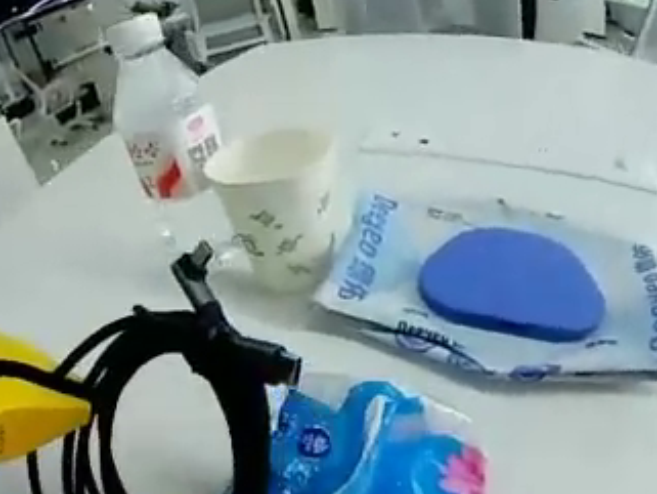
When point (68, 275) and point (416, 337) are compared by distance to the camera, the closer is point (416, 337).
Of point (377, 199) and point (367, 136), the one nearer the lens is point (377, 199).
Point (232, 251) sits 320 mm from the camera.
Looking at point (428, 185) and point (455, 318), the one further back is point (428, 185).
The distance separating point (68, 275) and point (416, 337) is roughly 301 mm.
